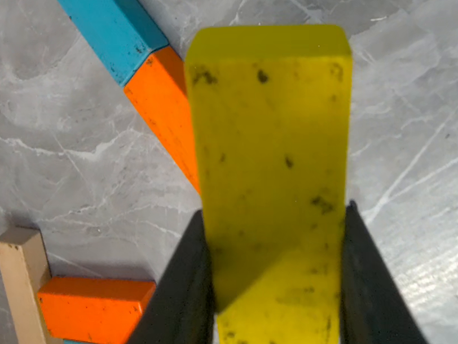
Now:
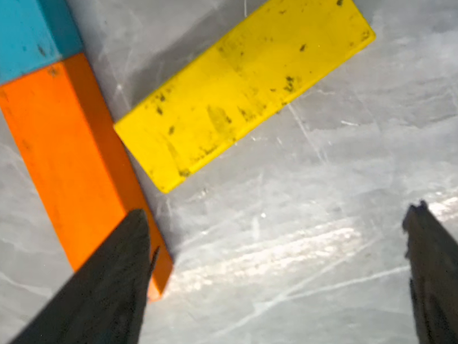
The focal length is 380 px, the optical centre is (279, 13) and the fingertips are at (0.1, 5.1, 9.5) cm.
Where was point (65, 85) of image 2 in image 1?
[160, 69]
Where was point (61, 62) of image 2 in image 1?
[152, 54]
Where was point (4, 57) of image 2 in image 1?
[121, 64]
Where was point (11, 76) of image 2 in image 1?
[129, 76]
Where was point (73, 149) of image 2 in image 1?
[179, 114]
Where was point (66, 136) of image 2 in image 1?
[172, 106]
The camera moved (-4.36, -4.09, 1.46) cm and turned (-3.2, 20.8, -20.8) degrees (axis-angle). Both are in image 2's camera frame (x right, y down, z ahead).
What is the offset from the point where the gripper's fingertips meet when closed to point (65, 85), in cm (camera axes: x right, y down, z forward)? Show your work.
Match in image 1: (160, 69)
Lens distortion: small
Corrected for the turn = (160, 69) rotated by (3.2, -20.8, 20.8) degrees = (-28, -27)
Parallax in y = -27 - 85 = -112 px
Pixels from centre = -27 - 13 = -40 px
Depth = (focal length * move down - pixels from centre * move ahead) / parallax = (380 * (-4.09) - (-40) * 1.46) / (-112) = (-1554.2 - (-58.4)) / (-112) = -1495.8 / (-112) = 13.4 cm
Right of the camera ≈ -7.6 cm
Down from the camera ≈ 2.3 cm
Offset = (right, down, depth) - fingertips = (-7.6, 2.3, 13.4) - (0.1, 5.1, 9.5) = (-7.7, -2.8, 3.9) cm
Between the fingers? no
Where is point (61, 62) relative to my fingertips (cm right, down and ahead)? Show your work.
Match in image 1: (152, 54)
Lens distortion: small
Corrected for the turn = (152, 54) rotated by (3.2, -20.8, 20.8) degrees = (-32, -48)
Parallax in y = -48 - 62 = -110 px
Pixels from centre = -48 - 13 = -61 px
Depth = (focal length * move down - pixels from centre * move ahead) / parallax = (380 * (-4.09) - (-61) * 1.46) / (-110) = (-1554.2 - (-89.06)) / (-110) = -1465.14 / (-110) = 13.3 cm
Right of the camera = (x - centre x) * depth / focal length = (61 - 279) * 13.3 / 380 = -7.6 cm
Down from the camera = (y - centre y) * depth / focal length = (62 - 13) * 13.3 / 380 = 1.7 cm
Offset = (right, down, depth) - fingertips = (-7.6, 1.7, 13.3) - (0.1, 5.1, 9.5) = (-7.7, -3.4, 3.8) cm
Between the fingers? no
